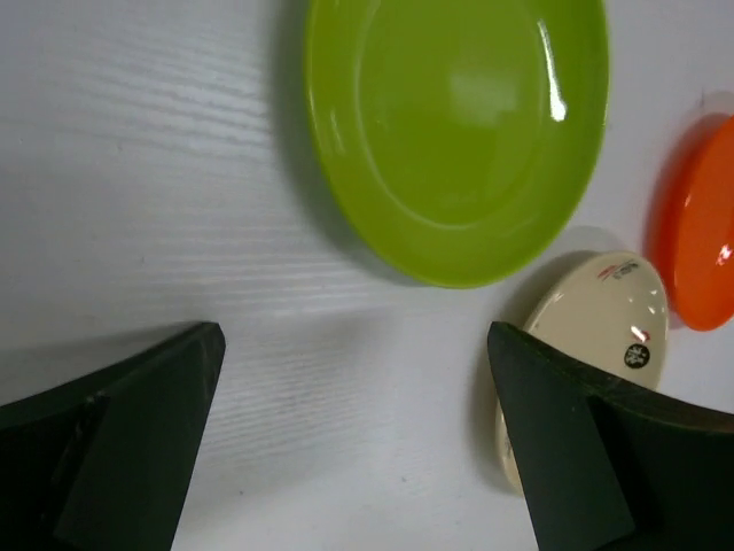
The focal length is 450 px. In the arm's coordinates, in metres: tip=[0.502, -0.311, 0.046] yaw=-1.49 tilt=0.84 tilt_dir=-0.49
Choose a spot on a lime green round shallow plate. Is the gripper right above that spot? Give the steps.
Lime green round shallow plate: at (457, 109)
Spot straight below the gripper: (321, 313)
Error right in the picture ~ 0.057 m
Error up in the picture ~ 0.076 m
Picture right, in the arm's axes = (cos(yaw), sin(yaw)) = (cos(-1.49), sin(-1.49)) = (0.081, -0.997)
Picture up, in the arm's axes = (-sin(yaw), cos(yaw)) = (0.997, 0.081)
Move = error right * picture right + error up * picture up = 0.057 * (0.081, -0.997) + 0.076 * (0.997, 0.081) = (0.080, -0.051) m
Target = tip + move = (0.502, -0.311) + (0.080, -0.051) = (0.582, -0.362) m
Length of the move = sqrt(0.080**2 + (-0.051)**2) = 0.095 m
Lined up (within 0.02 m)? 0.095 >= 0.02, so no
